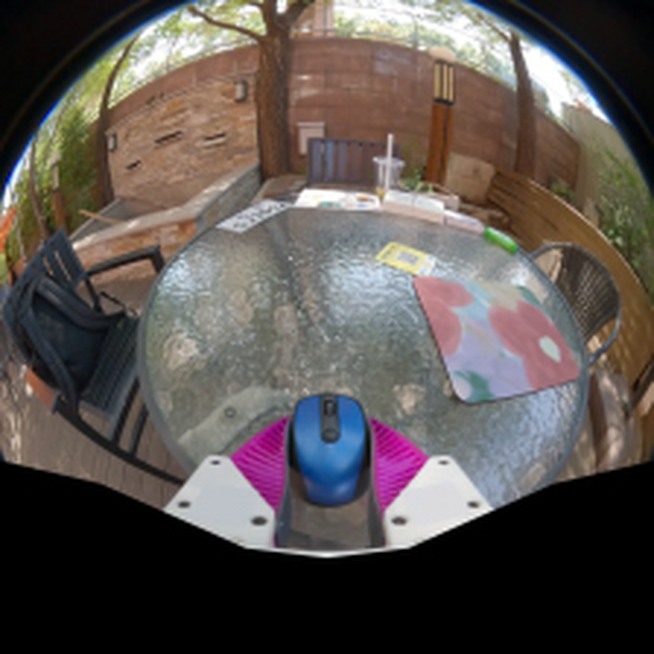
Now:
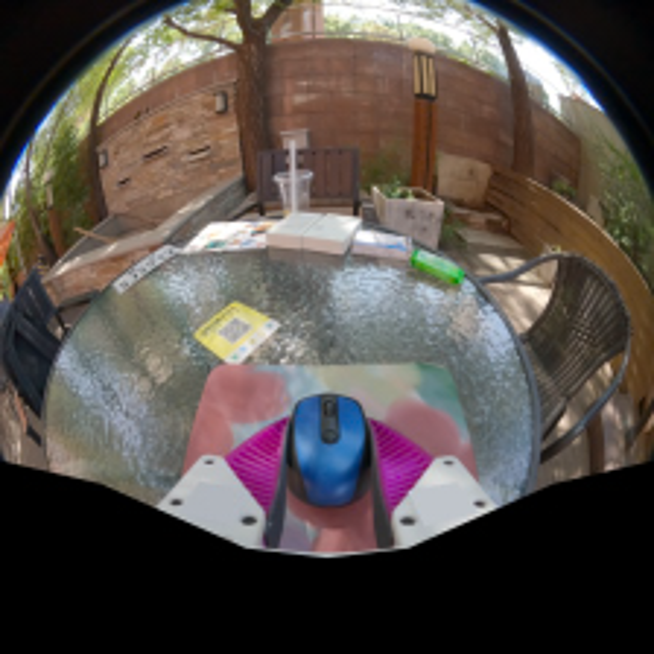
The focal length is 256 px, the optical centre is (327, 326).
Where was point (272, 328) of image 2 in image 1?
[433, 260]
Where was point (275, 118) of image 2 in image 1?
[293, 109]
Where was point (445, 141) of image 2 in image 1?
[452, 141]
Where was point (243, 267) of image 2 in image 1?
[375, 222]
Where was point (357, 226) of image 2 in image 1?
[442, 206]
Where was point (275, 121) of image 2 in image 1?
[293, 112]
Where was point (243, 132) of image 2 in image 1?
[261, 121]
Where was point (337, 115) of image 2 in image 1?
[352, 110]
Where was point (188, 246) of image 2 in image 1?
[297, 203]
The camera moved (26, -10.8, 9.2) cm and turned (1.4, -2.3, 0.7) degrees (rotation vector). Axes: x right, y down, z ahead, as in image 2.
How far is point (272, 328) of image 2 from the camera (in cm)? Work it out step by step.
Same point in image 1: (433, 260)
Lens distortion: too large to triangulate
Estimated depth ≈ 30.2 cm
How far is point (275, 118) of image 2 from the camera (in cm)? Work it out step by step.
Same point in image 1: (293, 109)
Lens distortion: too large to triangulate
Estimated depth ≈ 227.4 cm
